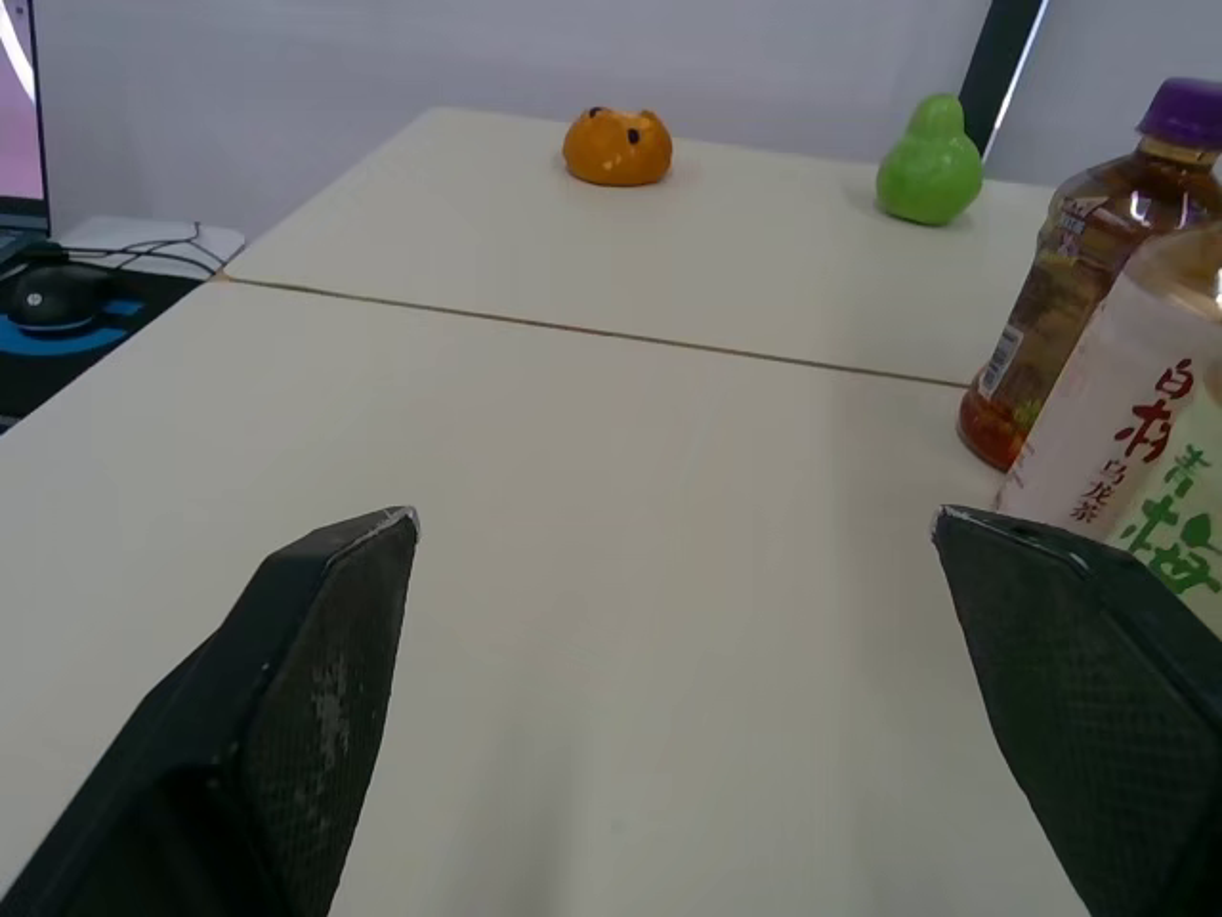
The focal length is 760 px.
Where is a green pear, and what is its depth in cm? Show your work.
Position in the image: (930, 172)
Edges: (900, 141), (979, 191)
Size in the image = sqrt((979 - 900)^2 + (191 - 141)^2) = 93 px
Actual size: about 6.9 cm
Distance = focal length * actual size / size in the image = 760 * 6.9 / 93 = 56.4 cm
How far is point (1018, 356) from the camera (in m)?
0.303
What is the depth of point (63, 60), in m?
0.832
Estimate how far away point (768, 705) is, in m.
0.216
